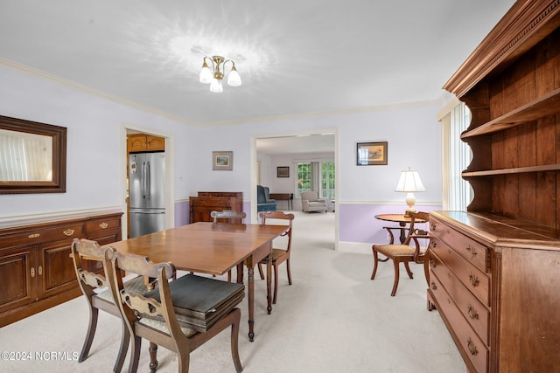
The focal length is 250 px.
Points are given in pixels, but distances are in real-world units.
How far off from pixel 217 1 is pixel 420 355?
2756mm

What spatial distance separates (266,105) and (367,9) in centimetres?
232

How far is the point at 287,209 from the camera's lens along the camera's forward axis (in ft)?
34.5

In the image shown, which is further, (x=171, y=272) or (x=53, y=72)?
(x=53, y=72)

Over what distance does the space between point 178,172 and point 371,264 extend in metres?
3.63

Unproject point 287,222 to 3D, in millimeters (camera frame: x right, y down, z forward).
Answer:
(233, 1124, 7793)

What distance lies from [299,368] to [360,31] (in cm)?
248

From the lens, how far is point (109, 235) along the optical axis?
2973mm

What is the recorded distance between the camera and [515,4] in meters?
1.14

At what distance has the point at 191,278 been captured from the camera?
1.77 m

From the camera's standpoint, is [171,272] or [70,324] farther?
[70,324]

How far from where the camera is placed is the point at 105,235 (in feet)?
9.57

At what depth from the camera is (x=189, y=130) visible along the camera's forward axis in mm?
4898

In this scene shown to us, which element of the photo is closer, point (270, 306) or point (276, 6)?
point (276, 6)

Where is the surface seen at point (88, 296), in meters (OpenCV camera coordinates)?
(-1.21, 0.70, 1.58)

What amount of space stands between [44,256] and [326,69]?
3.34 m

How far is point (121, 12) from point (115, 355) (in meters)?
2.38

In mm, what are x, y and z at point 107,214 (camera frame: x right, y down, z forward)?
(-2046, 331, 2945)

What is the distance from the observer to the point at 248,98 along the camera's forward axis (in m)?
3.58

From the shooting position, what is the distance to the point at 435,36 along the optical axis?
2.07 metres

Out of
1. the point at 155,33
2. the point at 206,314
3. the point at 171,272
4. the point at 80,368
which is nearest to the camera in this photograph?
the point at 171,272

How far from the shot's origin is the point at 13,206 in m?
2.42

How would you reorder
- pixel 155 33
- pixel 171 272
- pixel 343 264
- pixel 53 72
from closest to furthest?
pixel 171 272 < pixel 155 33 < pixel 53 72 < pixel 343 264
